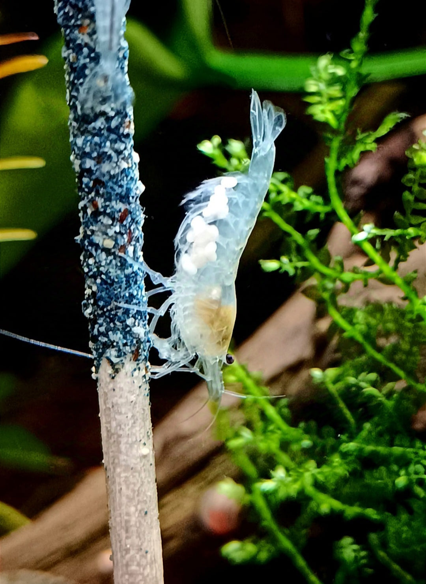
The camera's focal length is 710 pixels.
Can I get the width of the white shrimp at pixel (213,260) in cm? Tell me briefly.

Somewhere near 0.5 cm.

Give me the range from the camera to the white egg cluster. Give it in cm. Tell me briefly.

About 5.4 cm from the camera.

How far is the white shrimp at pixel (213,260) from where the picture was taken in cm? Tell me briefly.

Looks like 5.5 cm.

